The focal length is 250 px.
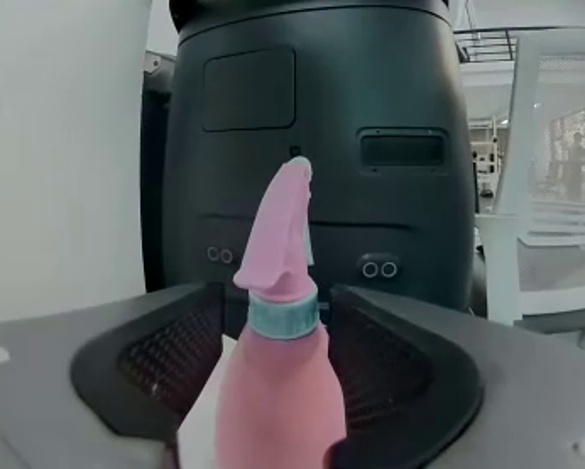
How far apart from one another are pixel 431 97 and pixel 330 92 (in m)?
0.142

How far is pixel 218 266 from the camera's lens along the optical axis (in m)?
0.400

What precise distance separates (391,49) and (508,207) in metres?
0.356

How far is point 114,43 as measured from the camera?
0.256m

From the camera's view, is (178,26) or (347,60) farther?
(178,26)

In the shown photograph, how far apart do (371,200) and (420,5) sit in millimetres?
303

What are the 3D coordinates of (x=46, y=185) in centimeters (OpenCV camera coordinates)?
(-31.0, -4.1, 24.0)

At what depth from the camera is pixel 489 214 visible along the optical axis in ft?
1.409

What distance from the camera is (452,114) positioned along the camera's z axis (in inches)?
11.81

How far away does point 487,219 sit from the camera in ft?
1.396

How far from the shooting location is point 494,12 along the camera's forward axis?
3123 millimetres

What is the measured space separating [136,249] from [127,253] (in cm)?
1.6

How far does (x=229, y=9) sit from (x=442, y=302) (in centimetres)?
57.2

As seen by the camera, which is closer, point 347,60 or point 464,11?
point 347,60

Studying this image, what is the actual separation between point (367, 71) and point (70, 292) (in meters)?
0.515

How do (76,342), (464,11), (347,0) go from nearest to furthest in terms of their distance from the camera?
1. (76,342)
2. (347,0)
3. (464,11)

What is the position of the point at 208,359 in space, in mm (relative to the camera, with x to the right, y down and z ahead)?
(-31, 49, 95)

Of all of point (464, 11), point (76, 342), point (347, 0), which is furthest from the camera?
point (464, 11)

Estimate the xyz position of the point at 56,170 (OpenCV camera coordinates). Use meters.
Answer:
(-0.304, -0.063, 0.247)

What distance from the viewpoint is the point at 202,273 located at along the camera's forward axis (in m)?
0.412

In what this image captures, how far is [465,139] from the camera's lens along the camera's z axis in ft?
1.051

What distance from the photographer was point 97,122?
0.911 feet
